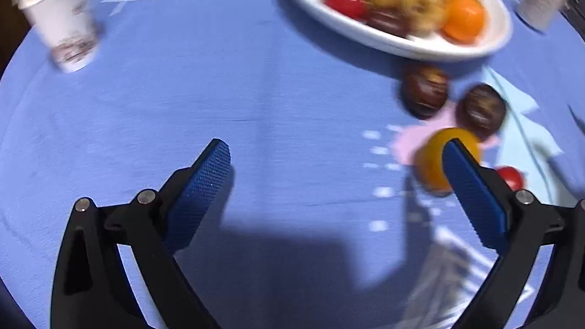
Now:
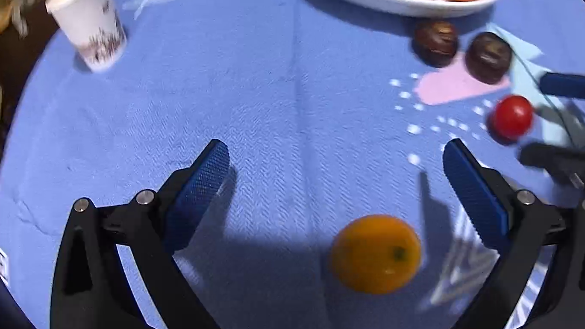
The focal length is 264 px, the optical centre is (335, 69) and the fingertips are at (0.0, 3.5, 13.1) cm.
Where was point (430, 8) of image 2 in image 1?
[422, 53]
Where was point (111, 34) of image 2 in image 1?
[82, 37]
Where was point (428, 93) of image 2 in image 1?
[405, 151]
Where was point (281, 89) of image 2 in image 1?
[248, 127]
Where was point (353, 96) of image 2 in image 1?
[322, 146]
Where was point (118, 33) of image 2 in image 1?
[91, 35]
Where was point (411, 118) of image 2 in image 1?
[382, 179]
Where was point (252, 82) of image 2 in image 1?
[219, 113]
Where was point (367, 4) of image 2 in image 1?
[354, 37]
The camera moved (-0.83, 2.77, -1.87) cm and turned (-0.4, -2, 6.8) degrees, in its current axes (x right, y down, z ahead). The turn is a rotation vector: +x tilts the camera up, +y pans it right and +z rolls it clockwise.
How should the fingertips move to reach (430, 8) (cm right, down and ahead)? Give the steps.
In image 1: (422, 53)
Lens distortion: too large to triangulate
Estimated depth ≈ 19.5 cm
Right of the camera ≈ 7.5 cm
Down from the camera ≈ -4.8 cm
Offset = (right, down, depth) - fingertips = (7.5, -4.8, 19.5) - (0.0, 3.5, 13.1) = (7.5, -8.3, 6.4) cm
Between the fingers? no
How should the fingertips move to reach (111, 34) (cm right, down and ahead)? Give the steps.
In image 1: (82, 37)
Lens distortion: too large to triangulate
Estimated depth ≈ 17.3 cm
Right of the camera ≈ -20.4 cm
Down from the camera ≈ -3.1 cm
Offset = (right, down, depth) - fingertips = (-20.4, -3.1, 17.3) - (0.0, 3.5, 13.1) = (-20.4, -6.6, 4.2) cm
Between the fingers? no
